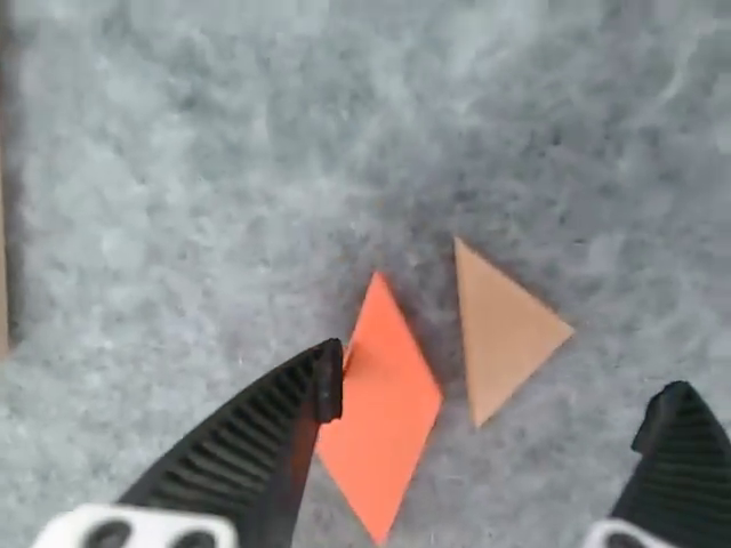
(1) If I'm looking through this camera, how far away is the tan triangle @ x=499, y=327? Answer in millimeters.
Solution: 125 mm.
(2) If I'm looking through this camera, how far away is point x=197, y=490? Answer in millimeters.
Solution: 81 mm.
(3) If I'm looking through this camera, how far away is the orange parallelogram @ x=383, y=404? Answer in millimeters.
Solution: 130 mm.
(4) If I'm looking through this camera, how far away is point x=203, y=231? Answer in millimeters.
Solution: 122 mm.
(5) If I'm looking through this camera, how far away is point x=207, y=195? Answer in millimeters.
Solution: 119 mm.
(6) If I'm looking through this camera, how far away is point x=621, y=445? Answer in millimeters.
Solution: 144 mm.
